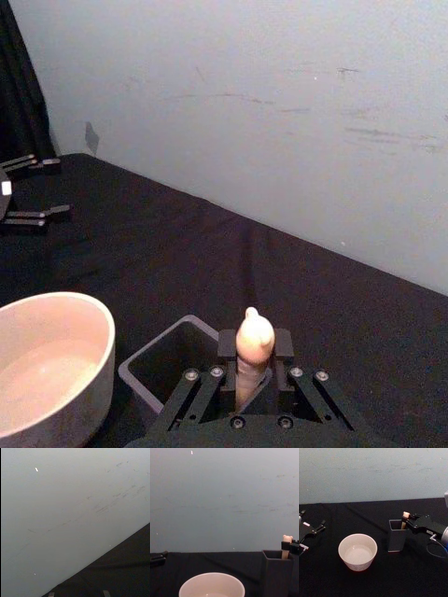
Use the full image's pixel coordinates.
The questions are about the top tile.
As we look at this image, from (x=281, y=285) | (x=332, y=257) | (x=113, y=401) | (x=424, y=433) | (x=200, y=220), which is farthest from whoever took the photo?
(x=200, y=220)

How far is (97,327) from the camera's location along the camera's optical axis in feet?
1.03

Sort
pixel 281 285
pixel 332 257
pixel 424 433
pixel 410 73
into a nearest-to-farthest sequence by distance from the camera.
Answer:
pixel 424 433 < pixel 410 73 < pixel 281 285 < pixel 332 257

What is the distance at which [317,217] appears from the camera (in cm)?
47.5

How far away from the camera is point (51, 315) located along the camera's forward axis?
1.079 feet

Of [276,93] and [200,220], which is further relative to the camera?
[200,220]

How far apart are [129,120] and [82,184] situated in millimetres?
154

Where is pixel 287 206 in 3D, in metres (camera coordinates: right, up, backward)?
(0.087, 0.024, -0.504)

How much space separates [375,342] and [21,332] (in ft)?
1.05

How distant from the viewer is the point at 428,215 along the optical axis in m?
0.37

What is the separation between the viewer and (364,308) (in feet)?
1.24

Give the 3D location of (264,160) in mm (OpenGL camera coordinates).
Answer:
(55, 86, -499)

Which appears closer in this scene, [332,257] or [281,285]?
[281,285]

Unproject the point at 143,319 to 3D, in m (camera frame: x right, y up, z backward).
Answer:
(-0.084, -0.101, -0.388)

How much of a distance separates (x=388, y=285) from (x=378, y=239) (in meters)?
0.06

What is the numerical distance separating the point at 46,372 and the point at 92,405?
0.304 ft

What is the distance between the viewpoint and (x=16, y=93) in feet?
2.91

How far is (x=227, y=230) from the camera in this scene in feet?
1.73

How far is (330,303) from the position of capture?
38.9 centimetres

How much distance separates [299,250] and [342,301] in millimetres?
102

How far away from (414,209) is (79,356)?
0.36 metres

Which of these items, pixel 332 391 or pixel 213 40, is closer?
pixel 332 391

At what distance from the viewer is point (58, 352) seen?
0.34 metres
